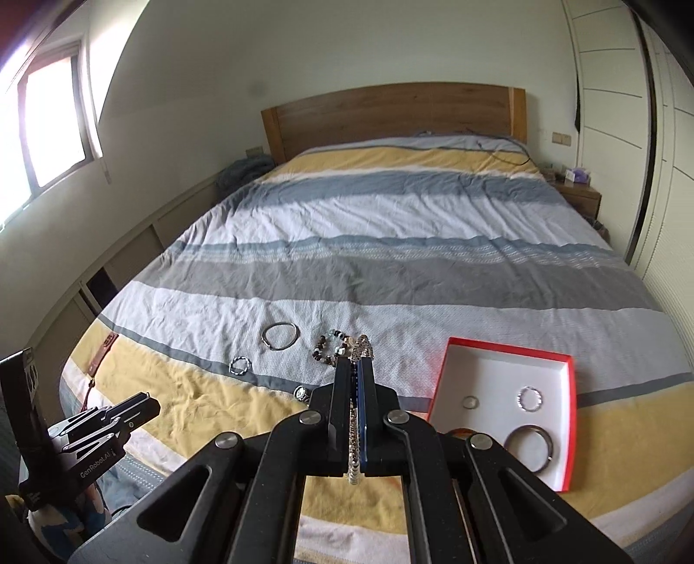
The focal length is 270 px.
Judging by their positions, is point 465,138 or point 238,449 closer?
point 238,449

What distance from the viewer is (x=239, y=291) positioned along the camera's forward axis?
0.609 m

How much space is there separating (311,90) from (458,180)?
1273 millimetres

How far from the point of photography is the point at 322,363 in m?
0.416

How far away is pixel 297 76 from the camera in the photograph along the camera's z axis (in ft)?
4.521

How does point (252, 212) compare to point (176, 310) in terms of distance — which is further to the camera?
point (252, 212)

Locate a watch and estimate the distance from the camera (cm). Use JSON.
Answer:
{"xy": [300, 394], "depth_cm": 37.7}

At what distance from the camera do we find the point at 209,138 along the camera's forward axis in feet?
5.258

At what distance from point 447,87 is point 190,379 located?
1896mm

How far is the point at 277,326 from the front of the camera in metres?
0.497

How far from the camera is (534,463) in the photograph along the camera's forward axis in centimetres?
23.1

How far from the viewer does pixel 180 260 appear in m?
0.815

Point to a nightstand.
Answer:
[579,195]

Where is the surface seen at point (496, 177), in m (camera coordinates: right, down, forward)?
(0.664, -0.547, 1.022)

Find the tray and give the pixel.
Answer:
[442,383]

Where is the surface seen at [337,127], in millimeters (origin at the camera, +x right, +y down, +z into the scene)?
(-109, -1144, 1561)

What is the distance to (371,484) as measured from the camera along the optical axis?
26.1 cm

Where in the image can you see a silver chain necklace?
(355, 430)

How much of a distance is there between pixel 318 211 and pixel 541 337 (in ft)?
2.617

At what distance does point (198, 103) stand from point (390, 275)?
2055 millimetres

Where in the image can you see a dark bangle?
(530, 447)

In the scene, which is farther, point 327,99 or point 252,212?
point 327,99
